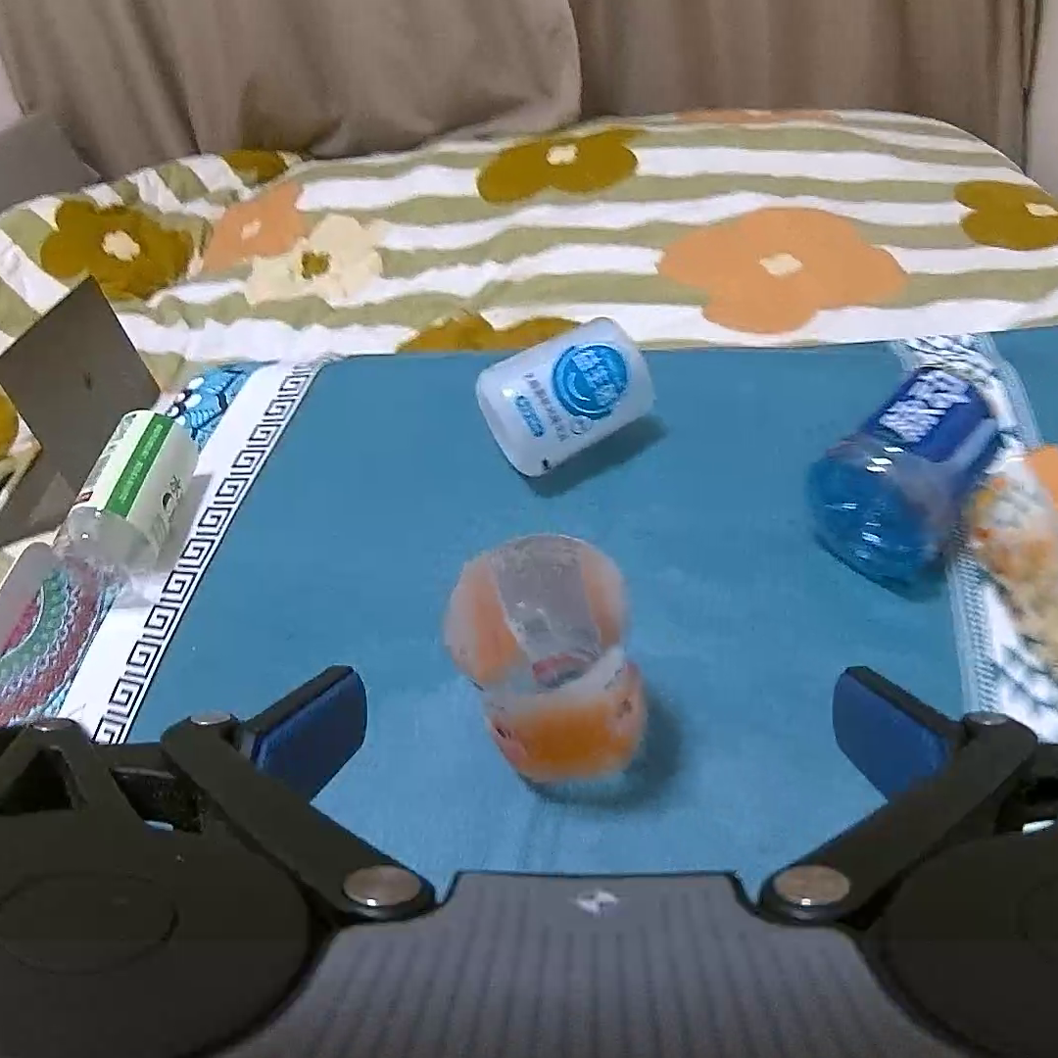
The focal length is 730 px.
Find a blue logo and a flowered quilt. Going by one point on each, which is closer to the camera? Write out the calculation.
Blue logo: pixel (591, 377), depth ≈ 35.4 cm
Flowered quilt: pixel (710, 227), depth ≈ 90.7 cm
Depths: 35.4 < 90.7
Closer: blue logo
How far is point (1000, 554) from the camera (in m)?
0.278
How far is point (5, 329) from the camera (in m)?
0.915
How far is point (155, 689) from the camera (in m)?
0.327
